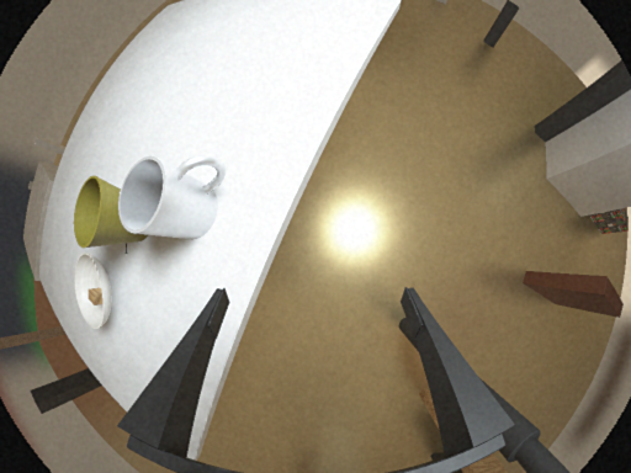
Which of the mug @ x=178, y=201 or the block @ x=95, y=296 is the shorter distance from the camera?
the mug

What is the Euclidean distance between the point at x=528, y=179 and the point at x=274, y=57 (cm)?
roughly 181.5 centimetres

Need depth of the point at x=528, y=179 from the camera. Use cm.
roughly 103.9 centimetres

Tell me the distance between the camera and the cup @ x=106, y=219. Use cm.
roughly 15.3 centimetres

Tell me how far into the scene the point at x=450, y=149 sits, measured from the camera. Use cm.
roughly 111.1 centimetres

